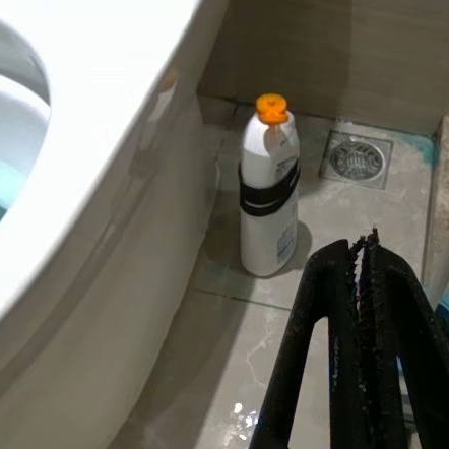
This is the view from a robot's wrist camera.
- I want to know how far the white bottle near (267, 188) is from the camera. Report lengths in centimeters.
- 73.0 cm.
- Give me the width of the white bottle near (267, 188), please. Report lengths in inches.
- 2.8 in.
